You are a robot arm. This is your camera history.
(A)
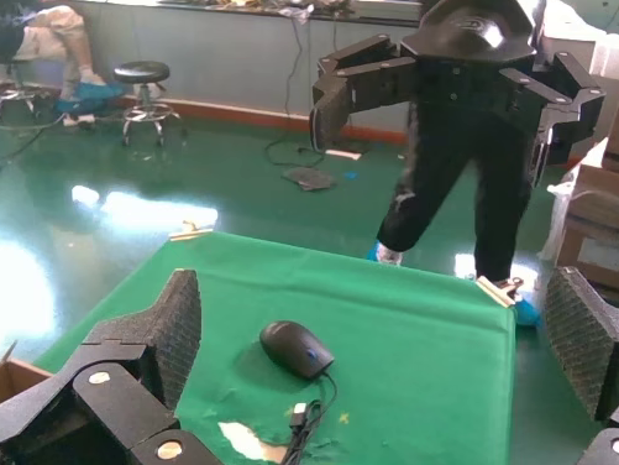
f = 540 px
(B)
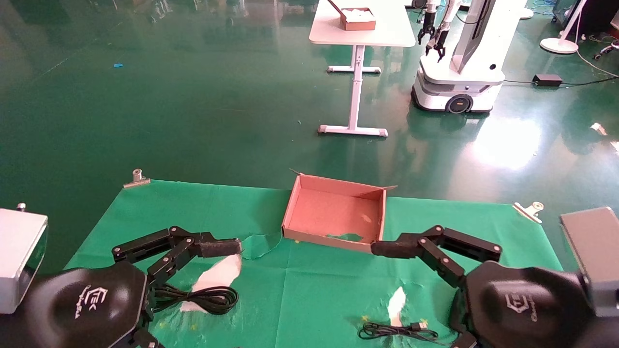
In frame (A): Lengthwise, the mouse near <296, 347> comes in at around 101 mm.
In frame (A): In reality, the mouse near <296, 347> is 60 mm wide.
